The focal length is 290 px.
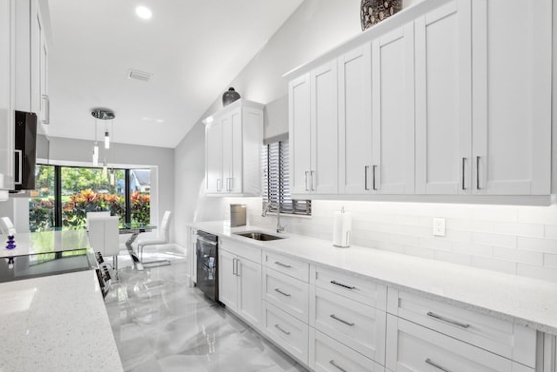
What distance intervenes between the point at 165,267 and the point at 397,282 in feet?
15.0

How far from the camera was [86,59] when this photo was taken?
3910 millimetres

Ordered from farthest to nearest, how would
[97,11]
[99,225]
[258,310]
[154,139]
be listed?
1. [154,139]
2. [99,225]
3. [97,11]
4. [258,310]

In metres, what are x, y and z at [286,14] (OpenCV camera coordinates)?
(0.10, -2.04, 3.51)

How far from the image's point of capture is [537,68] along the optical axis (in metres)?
1.32

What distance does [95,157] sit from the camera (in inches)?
173

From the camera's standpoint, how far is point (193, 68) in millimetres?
4328

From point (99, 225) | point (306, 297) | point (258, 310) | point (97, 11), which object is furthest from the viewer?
point (99, 225)

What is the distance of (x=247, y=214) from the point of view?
13.5ft

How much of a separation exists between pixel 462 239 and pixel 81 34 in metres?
4.47

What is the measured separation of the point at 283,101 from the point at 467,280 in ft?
8.66

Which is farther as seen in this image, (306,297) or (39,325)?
(306,297)

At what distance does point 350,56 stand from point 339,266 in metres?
1.54

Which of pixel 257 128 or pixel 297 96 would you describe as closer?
pixel 297 96

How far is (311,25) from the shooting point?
3.21m

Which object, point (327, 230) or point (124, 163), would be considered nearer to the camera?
point (327, 230)

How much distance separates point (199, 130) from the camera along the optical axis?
5.78 metres

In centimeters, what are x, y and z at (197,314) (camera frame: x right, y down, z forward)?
(-90, 143, 322)

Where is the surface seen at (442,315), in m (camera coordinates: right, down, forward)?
(0.79, 0.62, 1.36)

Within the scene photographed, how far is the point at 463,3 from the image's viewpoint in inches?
61.9

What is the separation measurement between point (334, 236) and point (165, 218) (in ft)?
13.6

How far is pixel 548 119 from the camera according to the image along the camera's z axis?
1.29 meters

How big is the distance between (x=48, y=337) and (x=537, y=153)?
2117 millimetres
